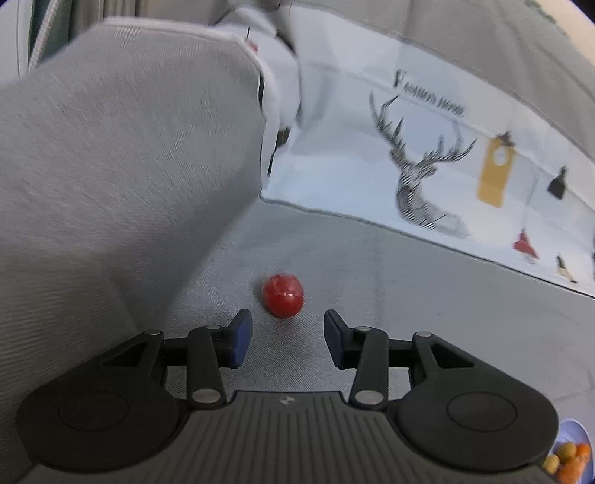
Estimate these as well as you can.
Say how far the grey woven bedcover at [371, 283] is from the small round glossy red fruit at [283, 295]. 9.7cm
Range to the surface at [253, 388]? 17.3cm
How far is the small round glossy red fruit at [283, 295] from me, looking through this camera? 20.6cm
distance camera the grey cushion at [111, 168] 8.6cm
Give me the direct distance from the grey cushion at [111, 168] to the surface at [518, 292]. 44.9cm
